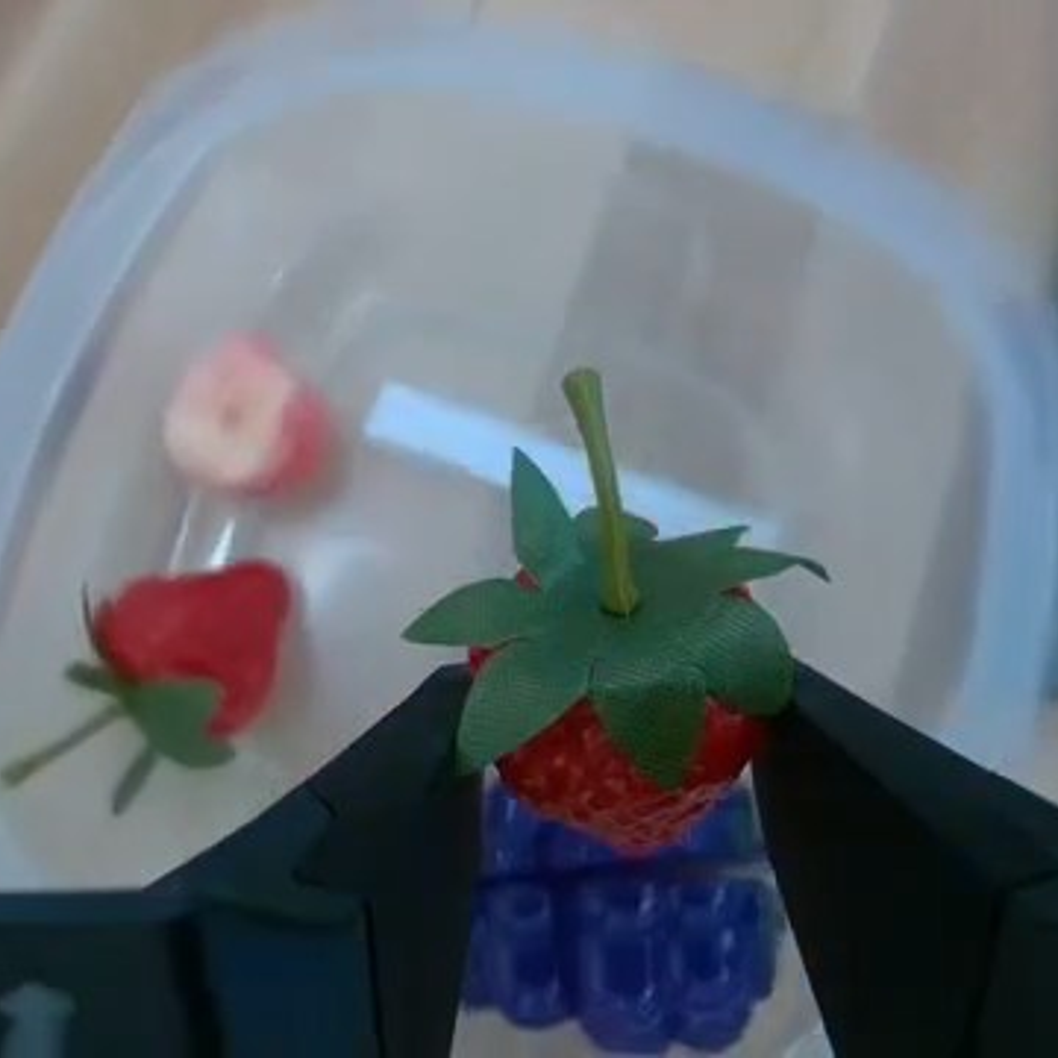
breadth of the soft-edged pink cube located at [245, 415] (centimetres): 3
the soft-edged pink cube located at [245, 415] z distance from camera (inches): 7
